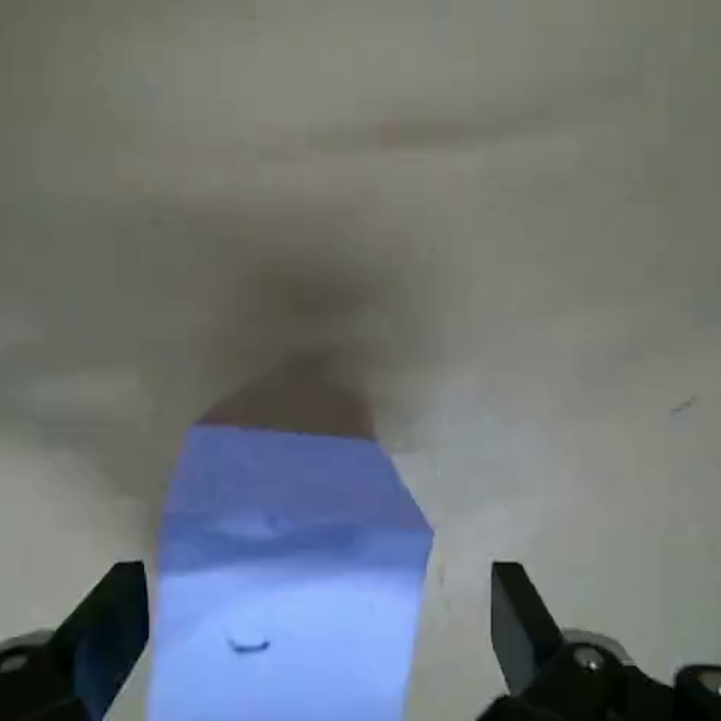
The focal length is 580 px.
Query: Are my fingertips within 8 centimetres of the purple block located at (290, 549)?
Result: yep
